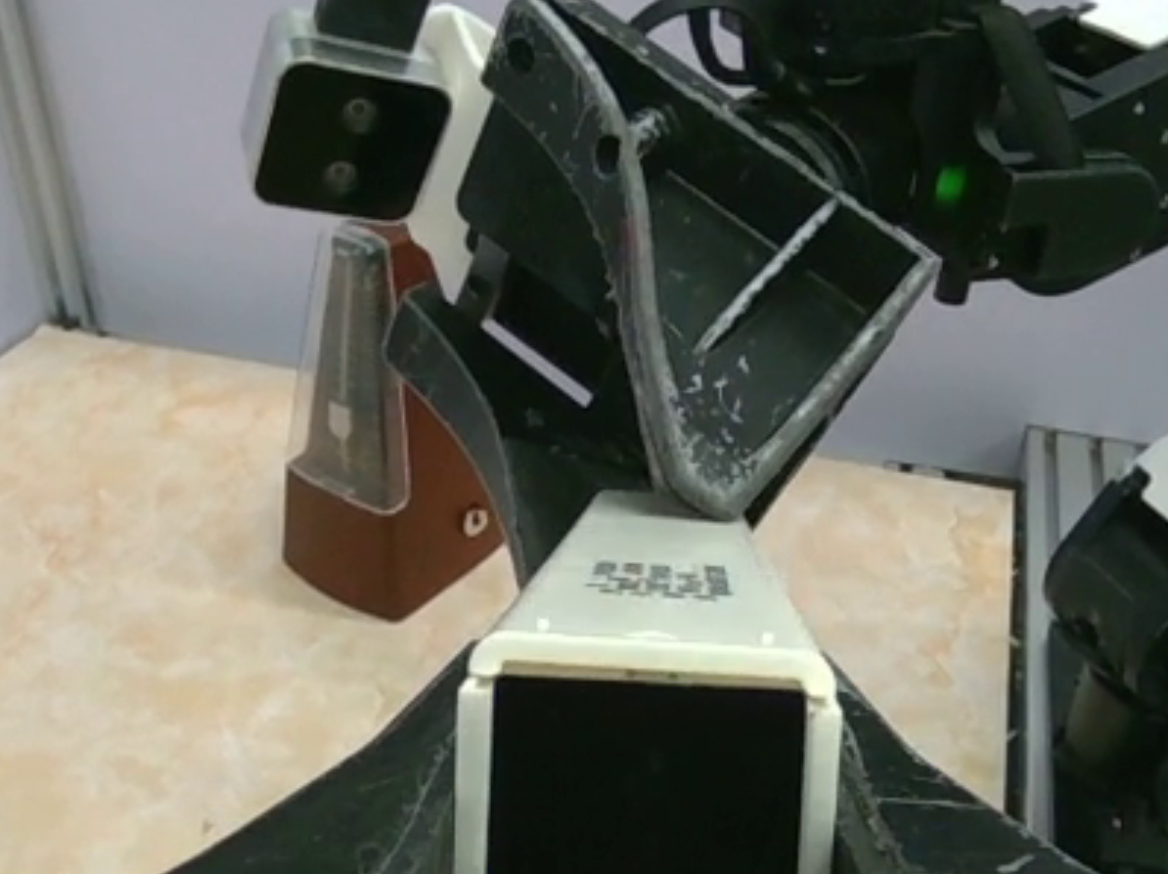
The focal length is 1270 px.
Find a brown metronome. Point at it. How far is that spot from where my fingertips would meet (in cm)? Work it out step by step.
Where the fingertips would meet: at (642, 681), depth ~ 14.9 cm
Brown metronome: at (391, 529), depth ~ 65.8 cm
Ahead = object depth - fingertip depth = 65.8 - 14.9 = 50.9 cm
Right of the fingertips ~ -13.0 cm
Down from the fingertips ~ -1.3 cm
Total distance = sqrt(ahead**2 + right**2 + down**2) = sqrt(50.9**2 + (-13.0)**2 + (-1.3)**2) = 52.5 cm
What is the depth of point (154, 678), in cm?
64.2
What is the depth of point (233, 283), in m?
0.951
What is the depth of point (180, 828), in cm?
56.5
